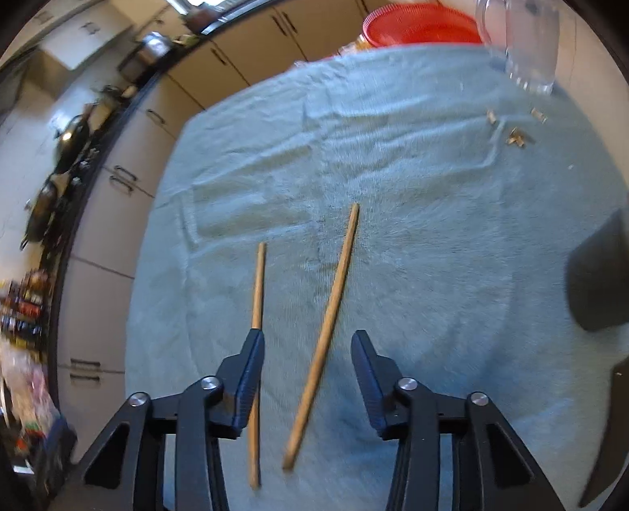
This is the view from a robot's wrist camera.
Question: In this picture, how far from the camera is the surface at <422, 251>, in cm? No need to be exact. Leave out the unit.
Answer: 18

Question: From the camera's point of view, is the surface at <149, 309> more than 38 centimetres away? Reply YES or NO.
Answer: NO.

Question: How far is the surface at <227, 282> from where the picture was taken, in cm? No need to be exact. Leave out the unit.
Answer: 24

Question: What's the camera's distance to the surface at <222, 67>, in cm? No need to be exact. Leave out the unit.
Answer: 104

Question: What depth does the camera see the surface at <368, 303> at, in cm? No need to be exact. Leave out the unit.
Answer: 18

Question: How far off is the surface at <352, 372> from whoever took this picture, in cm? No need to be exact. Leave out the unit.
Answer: 17

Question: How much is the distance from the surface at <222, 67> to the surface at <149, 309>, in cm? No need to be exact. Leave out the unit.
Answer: 140

